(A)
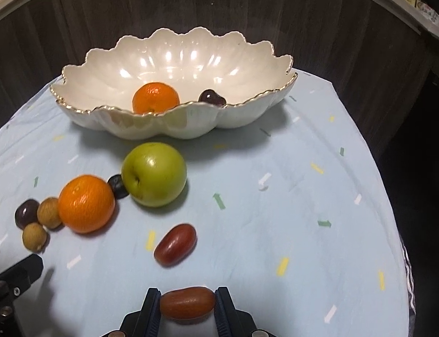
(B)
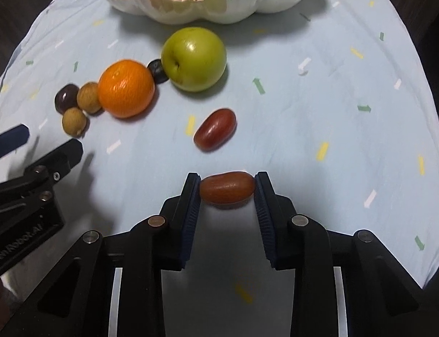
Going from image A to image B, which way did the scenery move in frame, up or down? up
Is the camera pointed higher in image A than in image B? yes
